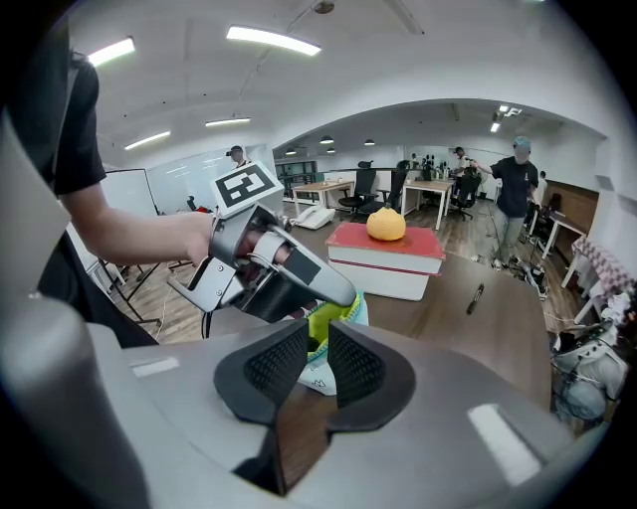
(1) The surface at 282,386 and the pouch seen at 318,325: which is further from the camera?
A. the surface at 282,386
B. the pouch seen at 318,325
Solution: B
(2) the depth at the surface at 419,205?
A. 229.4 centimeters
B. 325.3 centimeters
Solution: B
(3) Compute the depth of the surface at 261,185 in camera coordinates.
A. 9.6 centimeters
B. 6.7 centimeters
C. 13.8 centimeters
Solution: C
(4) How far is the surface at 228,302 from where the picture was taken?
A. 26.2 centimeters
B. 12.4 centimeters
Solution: B
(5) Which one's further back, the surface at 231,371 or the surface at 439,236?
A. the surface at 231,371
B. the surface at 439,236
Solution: B
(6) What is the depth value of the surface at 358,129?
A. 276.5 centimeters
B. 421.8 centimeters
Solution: B
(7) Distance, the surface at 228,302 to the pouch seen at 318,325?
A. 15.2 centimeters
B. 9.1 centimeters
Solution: B
